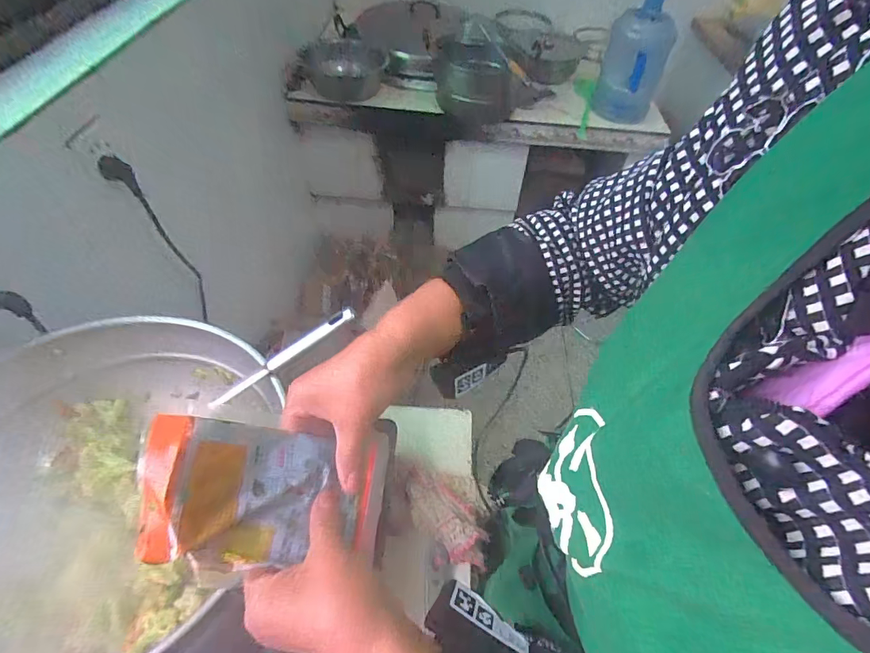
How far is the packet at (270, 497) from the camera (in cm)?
30.1
